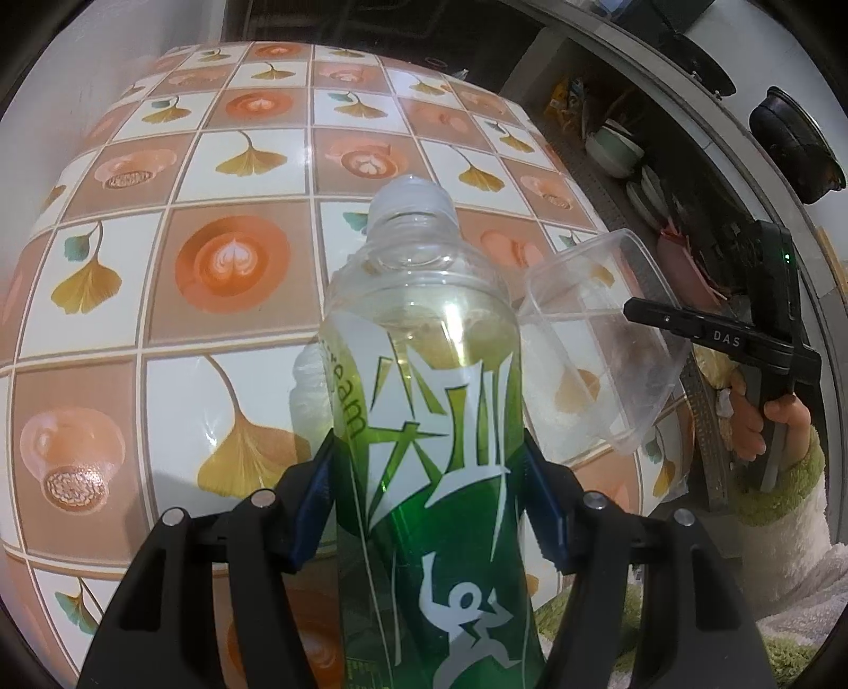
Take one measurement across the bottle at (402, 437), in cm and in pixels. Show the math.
Real size ≈ 5.8 cm
Edge pixels: (337, 442), (522, 428)
Size in pixels = √((522 − 337)² + (442 − 428)²) = 186 px
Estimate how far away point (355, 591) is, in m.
0.085
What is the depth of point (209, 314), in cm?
13.5
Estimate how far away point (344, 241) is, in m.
0.182
